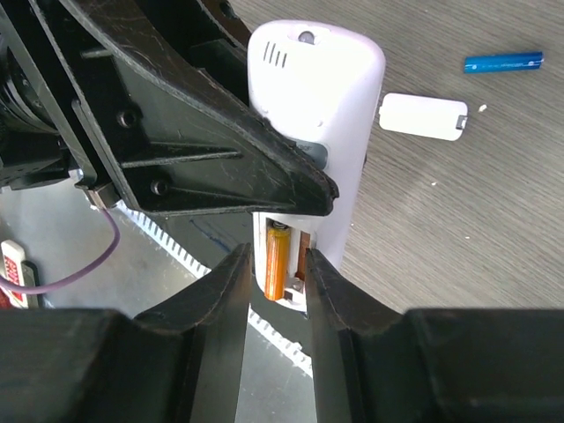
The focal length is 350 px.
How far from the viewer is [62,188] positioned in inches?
20.61

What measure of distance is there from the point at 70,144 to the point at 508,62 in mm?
247

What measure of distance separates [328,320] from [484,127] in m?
0.22

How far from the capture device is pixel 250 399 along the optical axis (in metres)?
0.46

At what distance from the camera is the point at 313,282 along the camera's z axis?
107 millimetres

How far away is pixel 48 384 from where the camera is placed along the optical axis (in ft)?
0.10

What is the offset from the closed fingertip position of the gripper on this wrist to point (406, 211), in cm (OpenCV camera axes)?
(10.4, -1.7, 13.3)

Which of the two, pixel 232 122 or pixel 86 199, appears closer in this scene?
pixel 232 122

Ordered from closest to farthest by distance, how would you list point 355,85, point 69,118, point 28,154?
point 355,85
point 69,118
point 28,154

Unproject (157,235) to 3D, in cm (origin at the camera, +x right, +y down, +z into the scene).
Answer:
(-16.3, 3.2, 44.5)

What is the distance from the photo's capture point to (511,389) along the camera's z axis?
0.099 ft

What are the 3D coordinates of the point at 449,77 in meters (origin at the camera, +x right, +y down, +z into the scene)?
(0.116, -0.093, 0.238)

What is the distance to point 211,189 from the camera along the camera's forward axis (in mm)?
136

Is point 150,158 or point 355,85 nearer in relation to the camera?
point 355,85

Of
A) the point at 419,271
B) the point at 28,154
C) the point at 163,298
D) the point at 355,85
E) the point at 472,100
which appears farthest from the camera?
the point at 163,298

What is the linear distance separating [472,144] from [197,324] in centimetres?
24.5

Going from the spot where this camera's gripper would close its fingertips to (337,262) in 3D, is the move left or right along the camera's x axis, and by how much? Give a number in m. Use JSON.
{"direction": "right", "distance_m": 0.028}

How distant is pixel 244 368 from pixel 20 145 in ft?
1.17

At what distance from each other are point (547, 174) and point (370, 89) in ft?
0.64

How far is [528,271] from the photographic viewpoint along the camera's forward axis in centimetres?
25.1

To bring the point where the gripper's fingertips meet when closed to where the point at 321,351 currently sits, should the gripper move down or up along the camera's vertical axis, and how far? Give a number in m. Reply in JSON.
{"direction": "down", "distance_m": 0.017}

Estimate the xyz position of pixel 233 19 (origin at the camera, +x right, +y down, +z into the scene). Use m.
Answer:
(-0.020, -0.077, 0.137)

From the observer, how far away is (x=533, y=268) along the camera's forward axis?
24.9 cm

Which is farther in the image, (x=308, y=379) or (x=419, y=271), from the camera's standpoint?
(x=308, y=379)

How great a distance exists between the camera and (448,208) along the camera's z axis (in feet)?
0.87

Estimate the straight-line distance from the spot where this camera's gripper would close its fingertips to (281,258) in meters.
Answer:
0.009

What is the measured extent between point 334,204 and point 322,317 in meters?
0.05
